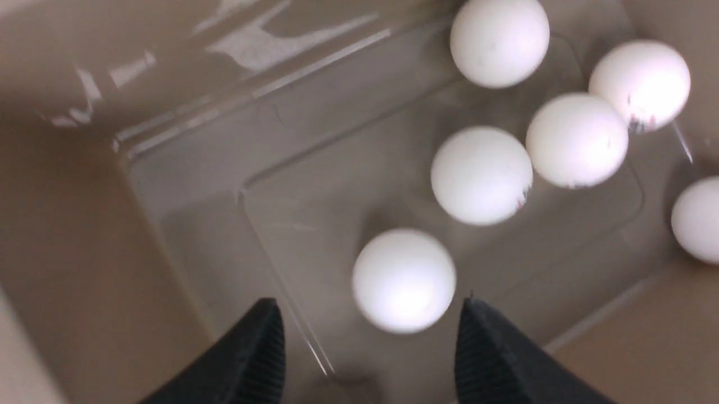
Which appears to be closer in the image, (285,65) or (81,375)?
(81,375)

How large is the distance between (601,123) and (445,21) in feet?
0.254

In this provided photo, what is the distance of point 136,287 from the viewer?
0.526ft

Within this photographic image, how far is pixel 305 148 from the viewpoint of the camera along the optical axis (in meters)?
0.205

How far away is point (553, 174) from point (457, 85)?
0.185 ft

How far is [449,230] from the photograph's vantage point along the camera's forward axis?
0.722ft

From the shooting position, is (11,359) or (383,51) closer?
(11,359)

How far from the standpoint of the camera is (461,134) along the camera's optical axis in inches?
8.21

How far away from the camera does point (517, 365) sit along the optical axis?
0.279 ft

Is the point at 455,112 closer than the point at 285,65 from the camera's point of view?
No

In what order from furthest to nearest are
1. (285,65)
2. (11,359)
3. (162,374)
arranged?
(285,65)
(162,374)
(11,359)

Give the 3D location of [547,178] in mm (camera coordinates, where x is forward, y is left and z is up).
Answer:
(216, -79, 13)

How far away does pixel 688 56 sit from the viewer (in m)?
0.243

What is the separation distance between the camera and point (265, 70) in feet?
0.653

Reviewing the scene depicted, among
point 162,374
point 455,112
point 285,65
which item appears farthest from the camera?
point 455,112

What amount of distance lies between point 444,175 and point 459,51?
5.3 centimetres

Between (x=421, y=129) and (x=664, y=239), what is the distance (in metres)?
0.135

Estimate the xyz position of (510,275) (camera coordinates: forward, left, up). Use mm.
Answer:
(227, -67, -30)

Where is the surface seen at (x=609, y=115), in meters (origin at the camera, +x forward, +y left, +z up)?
(0.203, -0.099, 0.037)

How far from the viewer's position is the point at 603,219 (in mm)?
240

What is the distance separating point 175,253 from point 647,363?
0.643 feet

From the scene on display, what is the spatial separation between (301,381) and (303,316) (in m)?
0.026

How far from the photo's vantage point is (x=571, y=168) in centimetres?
20.3
